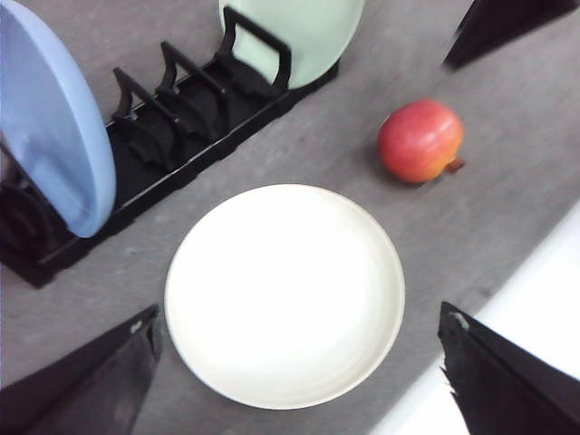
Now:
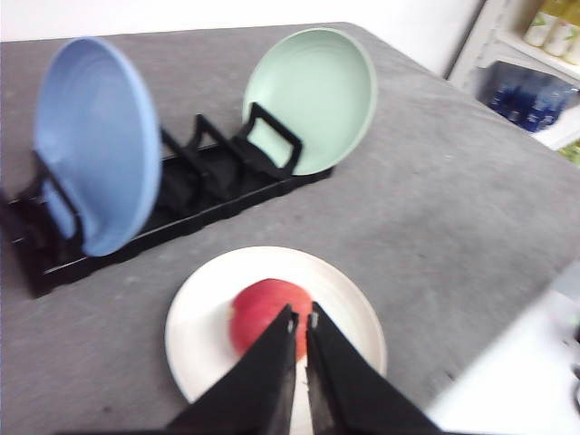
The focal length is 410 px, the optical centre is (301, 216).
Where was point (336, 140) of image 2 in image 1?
[328, 35]
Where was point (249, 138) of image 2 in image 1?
[234, 52]
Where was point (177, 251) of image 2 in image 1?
[172, 209]
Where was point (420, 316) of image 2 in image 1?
[450, 231]
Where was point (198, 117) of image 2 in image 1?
[163, 46]
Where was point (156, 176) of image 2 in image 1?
[103, 150]
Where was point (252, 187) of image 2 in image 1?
[242, 115]
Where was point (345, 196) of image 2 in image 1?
[354, 99]
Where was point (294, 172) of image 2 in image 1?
[291, 84]
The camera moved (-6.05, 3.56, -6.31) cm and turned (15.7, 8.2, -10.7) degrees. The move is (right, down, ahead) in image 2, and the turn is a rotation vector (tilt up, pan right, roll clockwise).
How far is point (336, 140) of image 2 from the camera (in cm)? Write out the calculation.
Same point in image 1: (328, 35)
Lens distortion: small
With the camera's turn undone = (328, 35) rotated by (-15.7, -8.2, 10.7) degrees = (290, 160)
Disparity in x = 290 - 336 = -46 px
Pixels from centre = 290 - 301 = -11 px
Depth = (focal length * move right - pixels from centre * move ahead) / disparity = (410 * (-6.05) - (-11) * (-6.31)) / (-46) = (-2480.5 - 69.41) / (-46) = -2549.91 / (-46) = 55.4 cm
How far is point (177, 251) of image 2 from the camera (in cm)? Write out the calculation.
Same point in image 1: (172, 209)
Lens distortion: small
With the camera's turn undone = (172, 209) rotated by (-15.7, -8.2, 10.7) degrees = (93, 294)
Disparity in x = 93 - 177 = -84 px
Pixels from centre = 93 - 301 = -208 px
Depth = (focal length * move right - pixels from centre * move ahead) / disparity = (410 * (-6.05) - (-208) * (-6.31)) / (-84) = (-2480.5 - 1312.48) / (-84) = -3792.98 / (-84) = 45.2 cm
